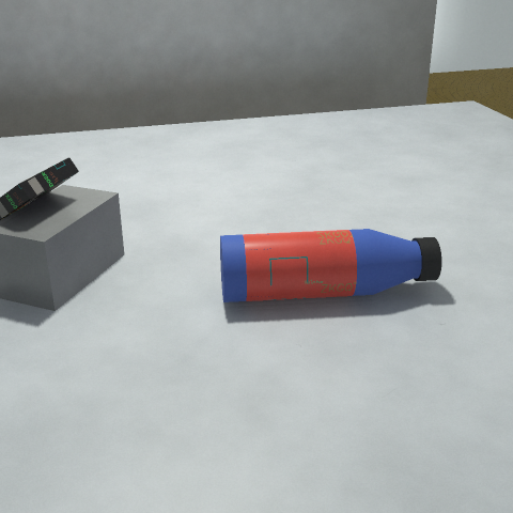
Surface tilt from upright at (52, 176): 33°
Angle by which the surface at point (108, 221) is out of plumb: 0°
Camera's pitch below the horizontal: 27°
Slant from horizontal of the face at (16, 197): 90°
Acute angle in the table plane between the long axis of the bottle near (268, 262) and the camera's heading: 84°
